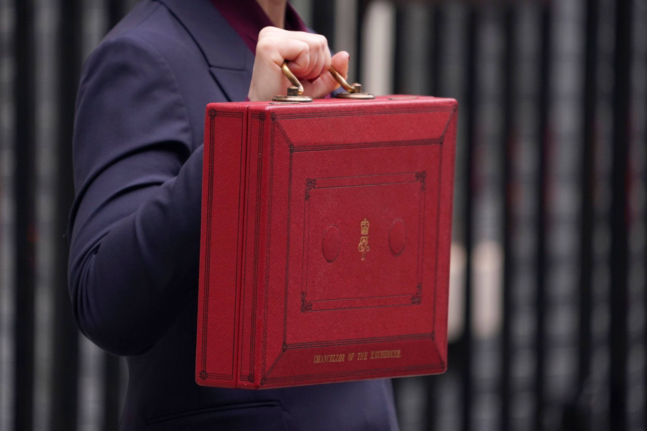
<question>Determine the physical width of the red ministerial box. (Unit: feet) Tell me briefly.</question>
<answer>The width of the red ministerial box is 1.0 ft.</answer>
<question>Estimate the distance between the camera and the gold carry handle located at <299, 87>. (Unit: feet) Use a full sentence.</question>
<answer>Along the camera's viewing axis, the gold carry handle located at <299, 87> is 4.1 ft out.</answer>
